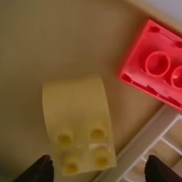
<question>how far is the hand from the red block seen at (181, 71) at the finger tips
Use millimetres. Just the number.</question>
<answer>66</answer>
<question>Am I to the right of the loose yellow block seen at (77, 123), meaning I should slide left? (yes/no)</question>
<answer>yes</answer>
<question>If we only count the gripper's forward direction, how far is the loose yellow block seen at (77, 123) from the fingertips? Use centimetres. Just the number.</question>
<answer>1.2</answer>
